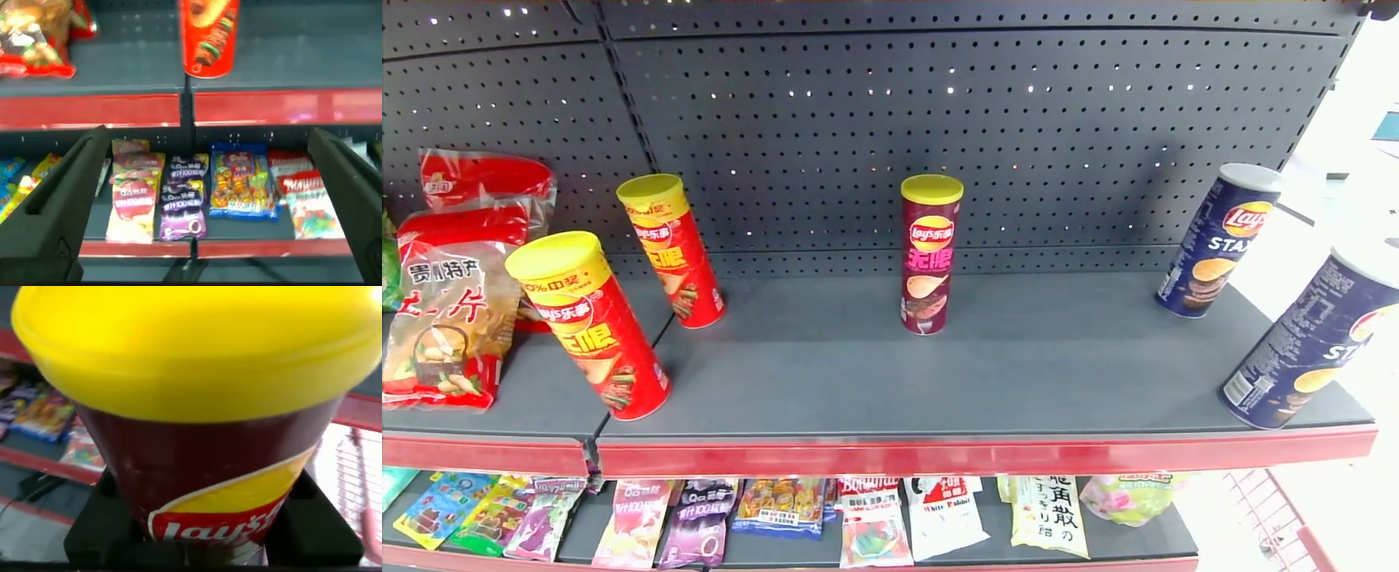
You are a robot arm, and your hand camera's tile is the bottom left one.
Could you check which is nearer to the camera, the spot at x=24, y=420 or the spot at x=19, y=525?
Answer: the spot at x=24, y=420
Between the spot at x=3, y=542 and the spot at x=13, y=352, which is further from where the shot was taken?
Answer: the spot at x=3, y=542
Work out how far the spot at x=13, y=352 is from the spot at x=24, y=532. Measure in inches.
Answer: 37.9 inches
